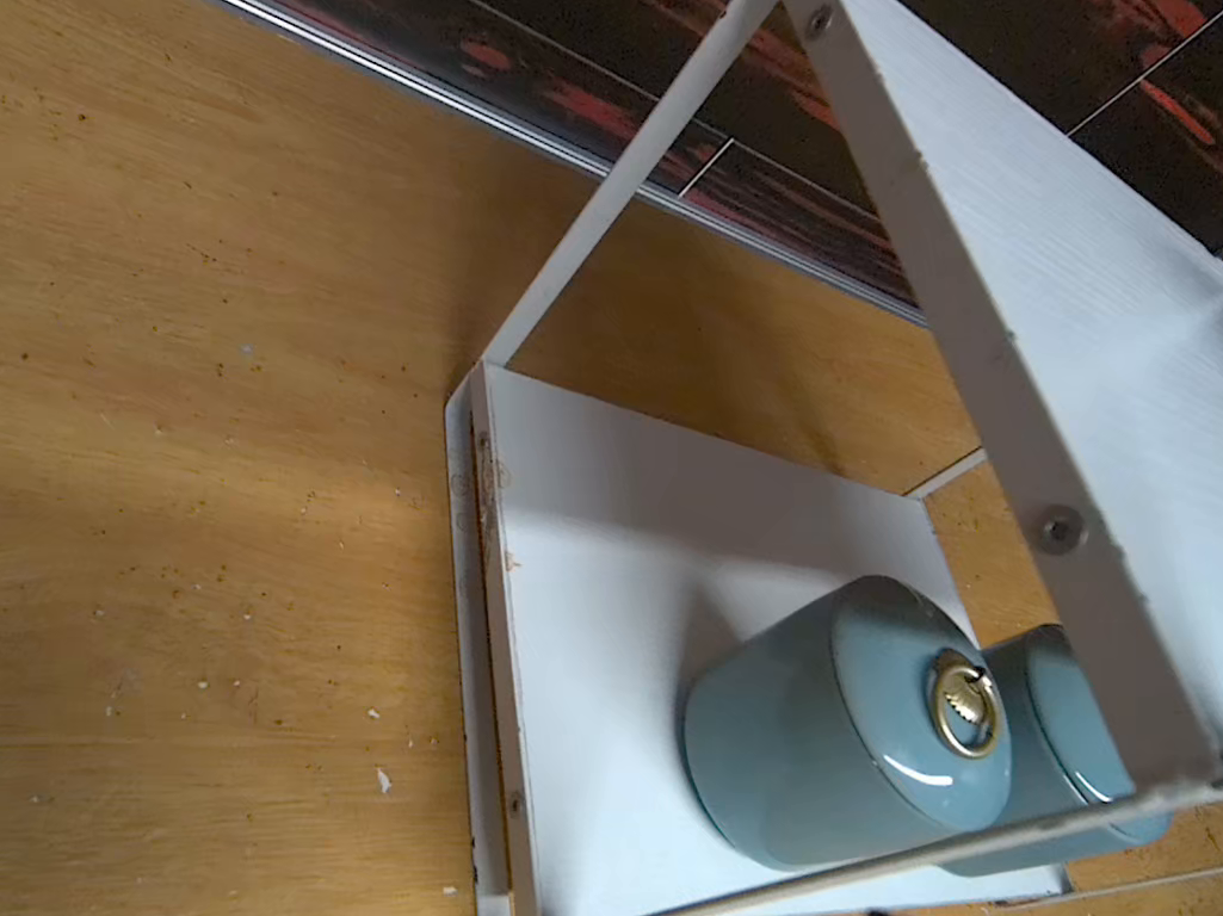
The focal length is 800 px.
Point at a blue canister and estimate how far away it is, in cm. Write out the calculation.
Position in the image: (848, 747)
Edge pixels: (686, 765), (995, 684)
Size in pixels = sqrt((995 - 686)^2 + (765 - 684)^2) = 319 px
Actual size: about 9.6 cm
Distance from the camera = focal length * actual size / size in pixels = 800 * 9.6 / 319 = 24.1 cm
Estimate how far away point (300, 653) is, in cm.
26.6
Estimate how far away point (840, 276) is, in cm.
67.4
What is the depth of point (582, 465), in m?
0.324
